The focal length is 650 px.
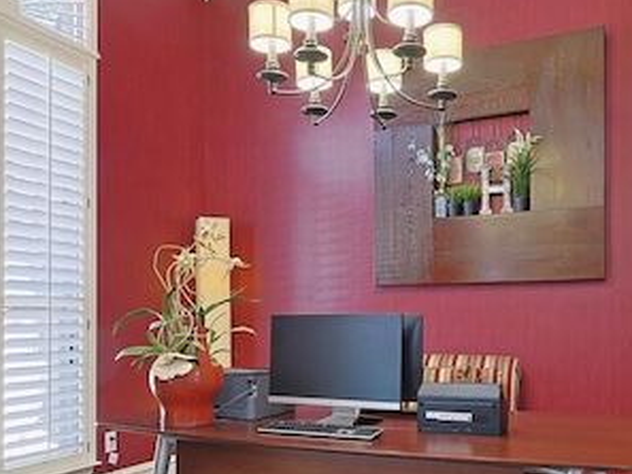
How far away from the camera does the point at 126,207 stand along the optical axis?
4.00 m

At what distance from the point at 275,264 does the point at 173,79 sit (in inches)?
54.3

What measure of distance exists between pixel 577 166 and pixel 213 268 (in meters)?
2.23

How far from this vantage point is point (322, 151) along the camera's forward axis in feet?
13.9

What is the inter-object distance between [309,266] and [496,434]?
8.02 feet

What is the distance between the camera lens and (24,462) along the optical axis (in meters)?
3.20

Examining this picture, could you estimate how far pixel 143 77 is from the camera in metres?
4.23

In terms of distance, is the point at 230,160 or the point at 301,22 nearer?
the point at 301,22

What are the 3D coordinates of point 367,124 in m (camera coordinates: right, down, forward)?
(0.33, -0.68, 4.10)

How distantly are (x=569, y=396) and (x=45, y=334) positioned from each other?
2751 mm

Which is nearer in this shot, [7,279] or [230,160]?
[7,279]

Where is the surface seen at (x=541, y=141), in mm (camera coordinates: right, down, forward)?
(1221, -507, 3476)

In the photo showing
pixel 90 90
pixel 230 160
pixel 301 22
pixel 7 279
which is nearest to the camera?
pixel 301 22

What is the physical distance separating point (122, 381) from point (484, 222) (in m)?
2.28

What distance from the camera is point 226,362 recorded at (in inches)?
169

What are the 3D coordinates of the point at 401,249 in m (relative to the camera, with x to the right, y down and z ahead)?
(0.51, 0.08, 3.83)

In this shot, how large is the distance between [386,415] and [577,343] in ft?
4.86

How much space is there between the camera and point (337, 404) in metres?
2.18

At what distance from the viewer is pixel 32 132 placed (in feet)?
11.3

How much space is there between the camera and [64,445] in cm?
343

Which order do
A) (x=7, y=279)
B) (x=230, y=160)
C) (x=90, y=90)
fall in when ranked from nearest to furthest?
(x=7, y=279) < (x=90, y=90) < (x=230, y=160)

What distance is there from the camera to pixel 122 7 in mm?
4110

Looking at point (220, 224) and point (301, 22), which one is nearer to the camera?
point (301, 22)
